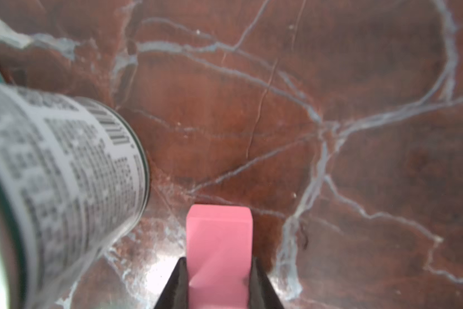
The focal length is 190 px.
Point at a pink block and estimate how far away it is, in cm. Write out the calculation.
Position in the image: (218, 226)
Edges: (186, 264), (250, 264)
Span in pixels = 250 - 186 = 64 px
True span ≈ 2.8 cm
Depth = focal length * true span / span in pixels = 190 * 2.8 / 64 = 8.3 cm
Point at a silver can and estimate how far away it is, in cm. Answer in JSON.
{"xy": [53, 169], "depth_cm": 4.8}
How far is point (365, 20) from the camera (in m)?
0.076
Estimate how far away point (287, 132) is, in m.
0.086
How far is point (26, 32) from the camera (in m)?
0.094
